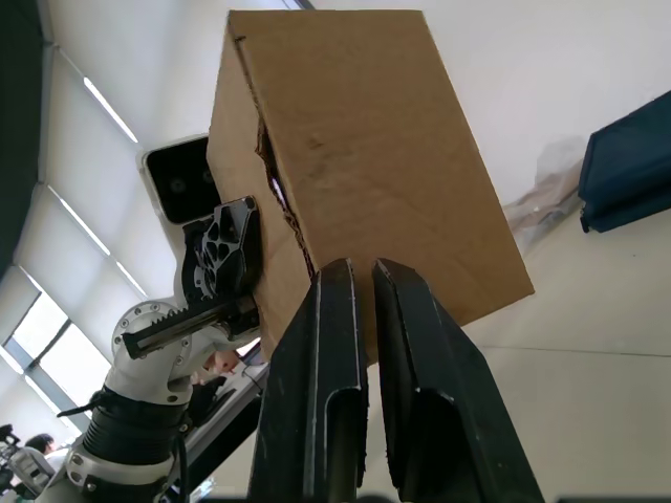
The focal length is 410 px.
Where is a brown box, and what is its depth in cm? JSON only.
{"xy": [337, 105], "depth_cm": 11.2}
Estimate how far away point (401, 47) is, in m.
0.122
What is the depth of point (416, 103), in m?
0.120
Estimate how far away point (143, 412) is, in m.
0.260
